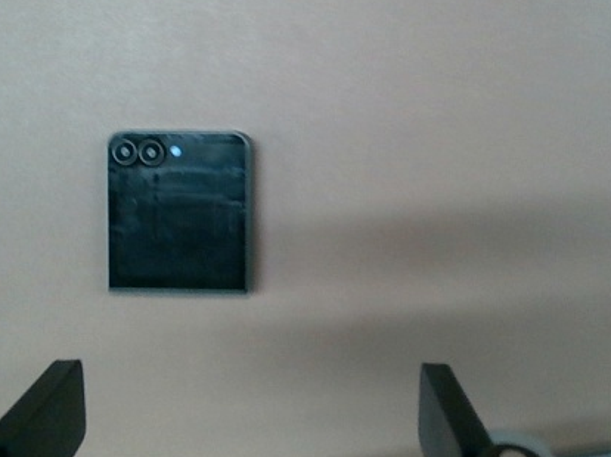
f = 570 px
<question>need width of the black phone</question>
<answer>Approx. 7.2 cm.</answer>
